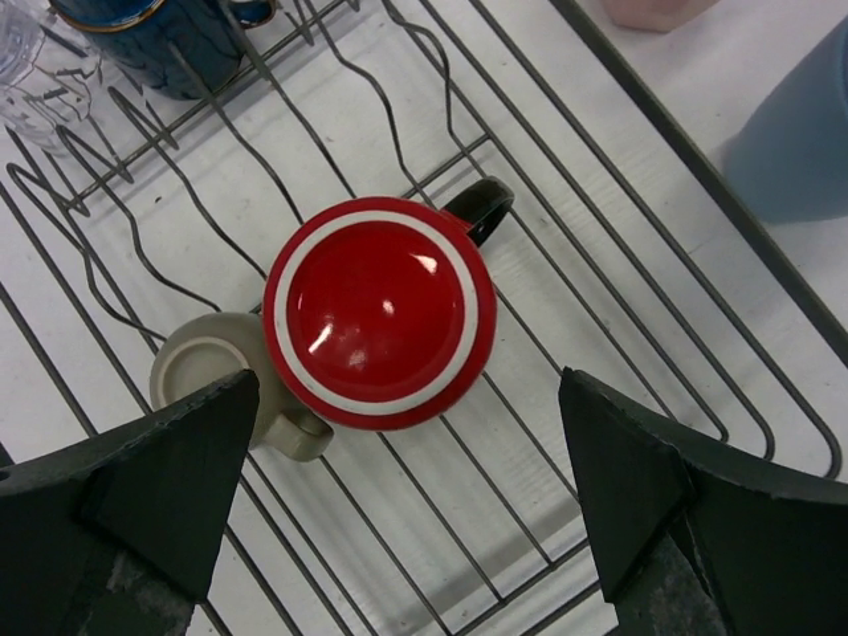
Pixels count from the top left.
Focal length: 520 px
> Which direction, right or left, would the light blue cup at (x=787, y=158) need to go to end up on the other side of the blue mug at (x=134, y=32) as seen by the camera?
left
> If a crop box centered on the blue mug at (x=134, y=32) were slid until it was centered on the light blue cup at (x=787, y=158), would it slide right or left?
right
